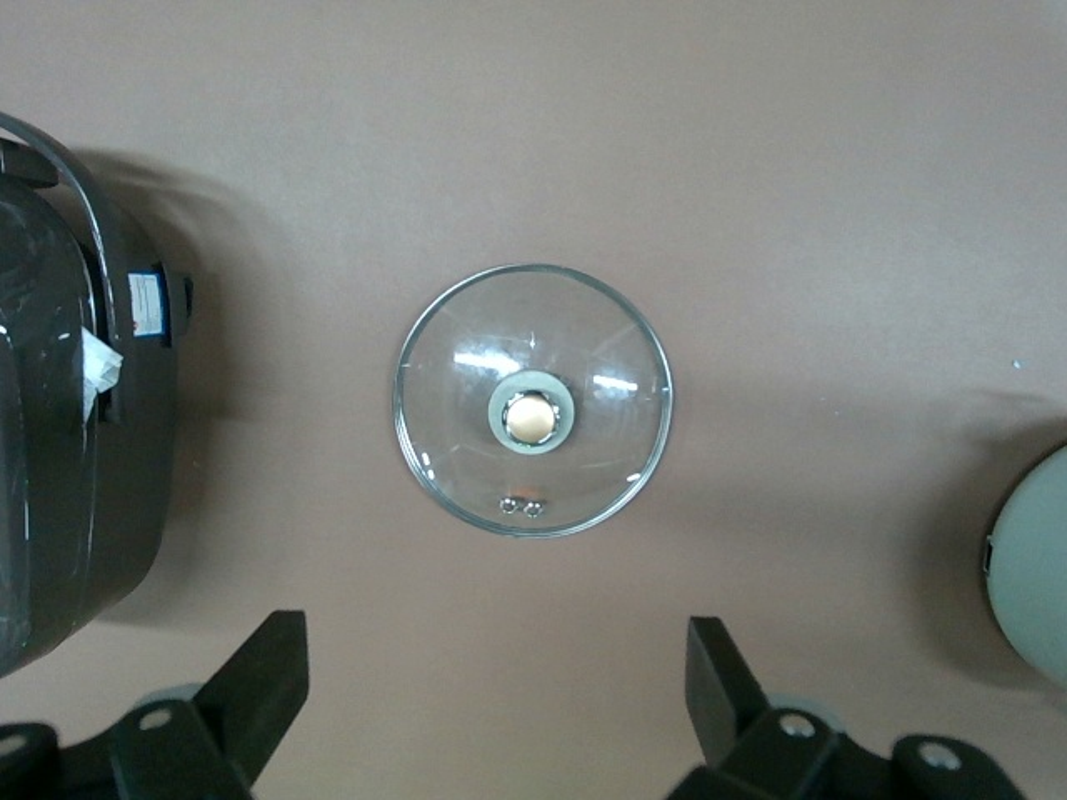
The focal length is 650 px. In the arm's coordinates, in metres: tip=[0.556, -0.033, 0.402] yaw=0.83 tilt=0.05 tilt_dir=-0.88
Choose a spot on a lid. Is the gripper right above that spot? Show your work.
Lid: pixel (536, 392)
Where the gripper would land: (528, 427)
Gap right in the image ≈ 0.005 m
Gap up in the image ≈ 0.027 m
Image right, in the arm's axes = (cos(yaw), sin(yaw)) = (cos(0.83), sin(0.83)) = (0.675, 0.738)
Image up, in the arm's axes = (-sin(yaw), cos(yaw)) = (-0.738, 0.675)
Move = gap right × image right + gap up × image up = 0.005 × (0.675, 0.738) + 0.027 × (-0.738, 0.675) = (-0.017, 0.022) m
Target = tip + move = (0.556, -0.033) + (-0.017, 0.022) = (0.539, -0.011) m
Length of the move = √((-0.017)² + 0.022²) = 0.028 m
Lined up (within 0.02 m)? 0.028 ≥ 0.02, so no
